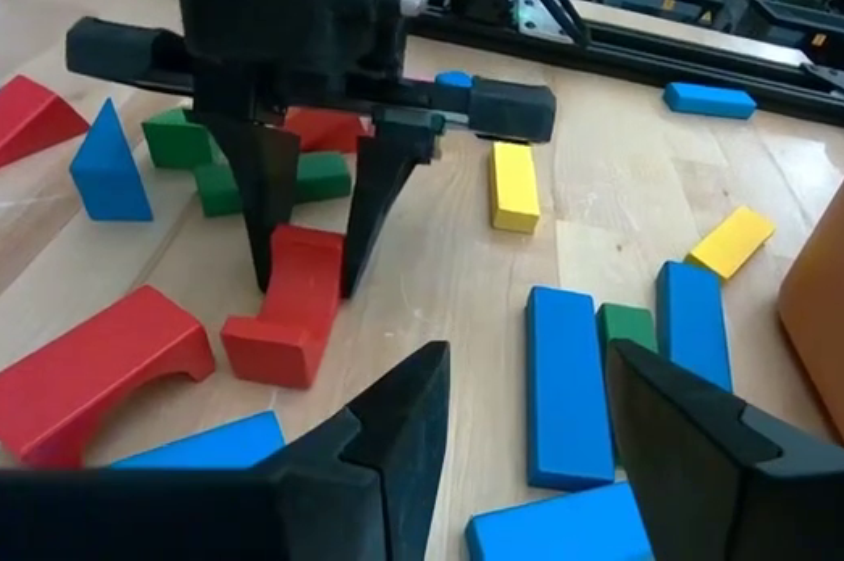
Q: If I'm looking into the lens and want the long blue block located at (572, 465) moved next to the green block located at (179, 142), do I move it to my right or left?
A: right
Q: With only leftward moves allowed in the camera's view, which of the green block located at (179, 142) or the long blue block located at (572, 465) should be moved to close the gap between them?
A: the long blue block
Q: In image coordinates where y increases downward, which object has the smaller y value: the green block located at (179, 142) or the long blue block located at (572, 465)?
A: the green block
